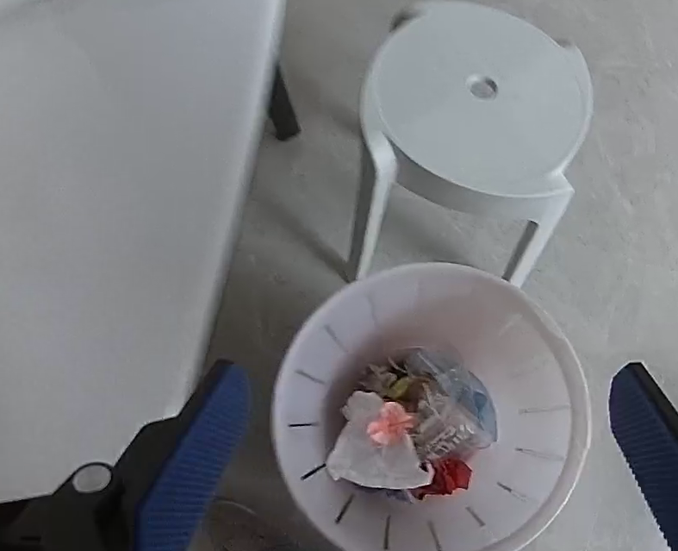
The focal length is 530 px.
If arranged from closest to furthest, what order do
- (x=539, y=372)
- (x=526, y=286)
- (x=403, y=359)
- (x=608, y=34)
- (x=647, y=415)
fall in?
1. (x=647, y=415)
2. (x=539, y=372)
3. (x=403, y=359)
4. (x=526, y=286)
5. (x=608, y=34)

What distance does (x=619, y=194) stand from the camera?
3.228 ft

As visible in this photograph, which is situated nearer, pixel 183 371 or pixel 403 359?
pixel 183 371

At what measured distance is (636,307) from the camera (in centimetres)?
91.8

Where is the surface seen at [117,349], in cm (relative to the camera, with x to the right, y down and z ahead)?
(-9.0, 3.0, 20.0)

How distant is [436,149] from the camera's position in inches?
22.05

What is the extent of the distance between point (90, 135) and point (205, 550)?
0.842m

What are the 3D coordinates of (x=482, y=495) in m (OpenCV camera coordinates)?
(0.137, 0.224, 0.488)

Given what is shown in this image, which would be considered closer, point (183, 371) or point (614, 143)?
point (183, 371)

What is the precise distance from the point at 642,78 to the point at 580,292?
59.5 cm

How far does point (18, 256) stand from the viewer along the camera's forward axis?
0.213 meters

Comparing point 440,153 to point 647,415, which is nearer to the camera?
point 647,415

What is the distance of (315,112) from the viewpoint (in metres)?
1.071

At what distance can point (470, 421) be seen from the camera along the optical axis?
0.515m

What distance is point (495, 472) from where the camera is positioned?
511 mm

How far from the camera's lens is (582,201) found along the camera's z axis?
98.4cm

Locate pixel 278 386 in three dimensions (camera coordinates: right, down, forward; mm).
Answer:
(-47, 84, 396)

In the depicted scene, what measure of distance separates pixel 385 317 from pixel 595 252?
639 millimetres

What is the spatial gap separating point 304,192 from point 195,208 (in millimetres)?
821

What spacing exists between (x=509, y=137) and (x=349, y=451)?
1.243ft

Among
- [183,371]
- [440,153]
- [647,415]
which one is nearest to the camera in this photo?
[647,415]

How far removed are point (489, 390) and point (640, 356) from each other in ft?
1.677

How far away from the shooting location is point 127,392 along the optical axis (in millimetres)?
196
